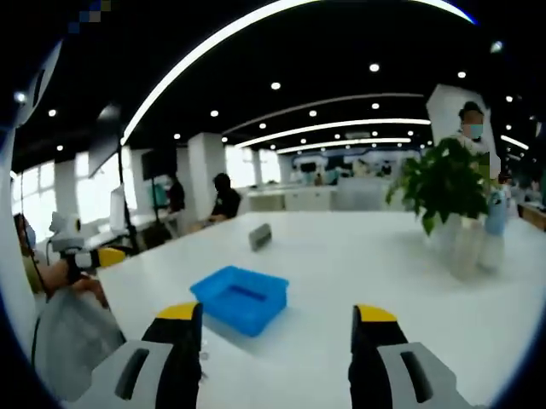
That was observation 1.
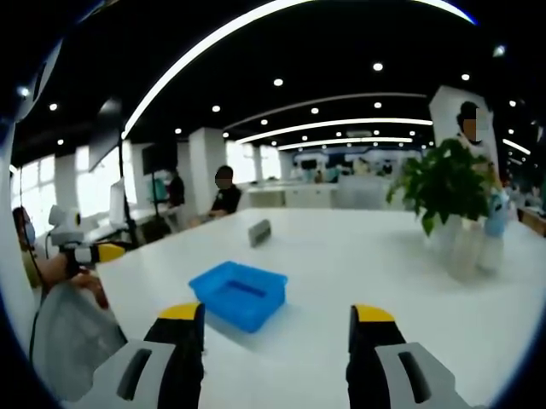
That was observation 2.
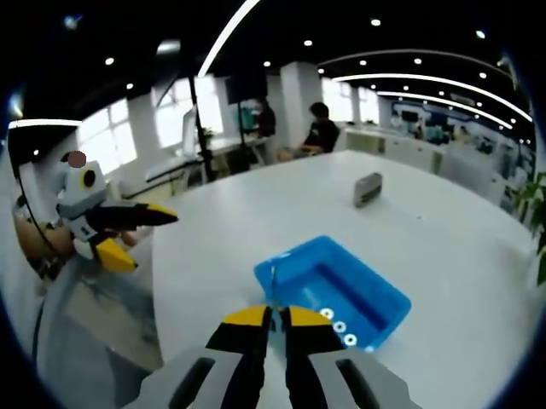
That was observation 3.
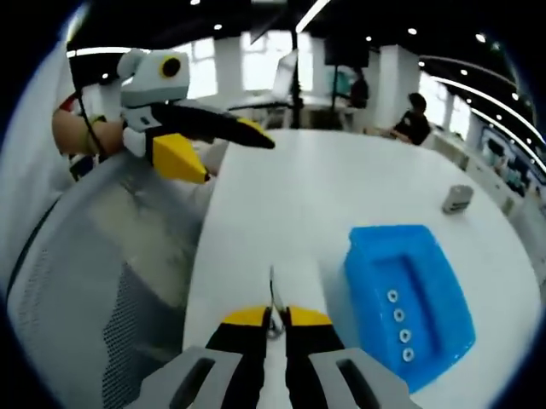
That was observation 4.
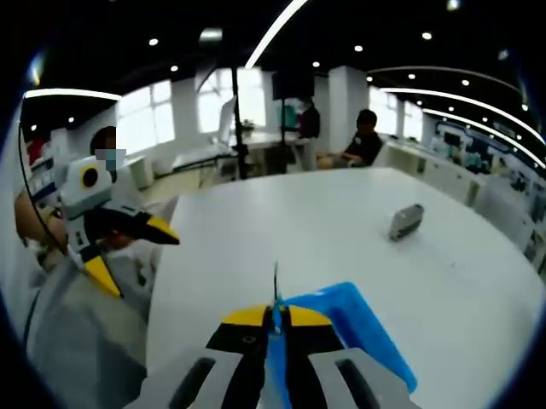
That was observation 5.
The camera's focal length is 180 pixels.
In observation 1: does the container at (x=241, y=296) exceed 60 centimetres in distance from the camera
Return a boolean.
False
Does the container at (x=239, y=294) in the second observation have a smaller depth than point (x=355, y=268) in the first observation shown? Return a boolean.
True
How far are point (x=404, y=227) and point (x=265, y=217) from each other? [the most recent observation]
33.7 centimetres.
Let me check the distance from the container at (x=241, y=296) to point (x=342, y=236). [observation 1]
45.9 centimetres.
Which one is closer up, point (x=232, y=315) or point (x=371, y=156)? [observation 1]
Point (x=232, y=315).
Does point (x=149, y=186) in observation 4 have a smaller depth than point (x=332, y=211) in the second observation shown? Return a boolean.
True
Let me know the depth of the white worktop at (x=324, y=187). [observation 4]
33.3 centimetres.
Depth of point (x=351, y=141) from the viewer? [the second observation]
452.9 centimetres.
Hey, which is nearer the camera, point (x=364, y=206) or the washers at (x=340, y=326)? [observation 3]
The washers at (x=340, y=326).
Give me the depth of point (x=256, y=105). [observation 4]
62.0 centimetres.
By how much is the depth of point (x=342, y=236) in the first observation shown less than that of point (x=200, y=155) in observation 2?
287.0 centimetres.
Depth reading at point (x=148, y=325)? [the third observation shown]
19.7 centimetres.
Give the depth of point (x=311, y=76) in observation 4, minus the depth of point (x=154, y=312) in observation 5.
264.8 centimetres.
